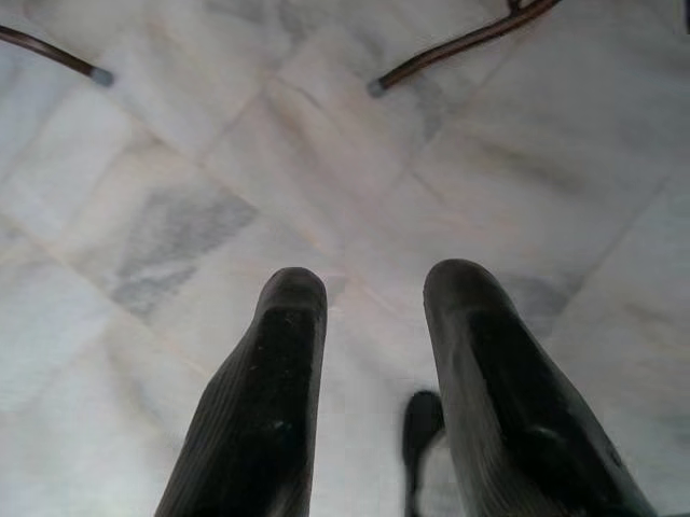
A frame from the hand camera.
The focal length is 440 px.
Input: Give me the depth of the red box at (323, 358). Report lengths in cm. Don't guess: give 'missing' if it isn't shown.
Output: missing
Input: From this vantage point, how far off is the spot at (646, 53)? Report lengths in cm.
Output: 85.0 centimeters
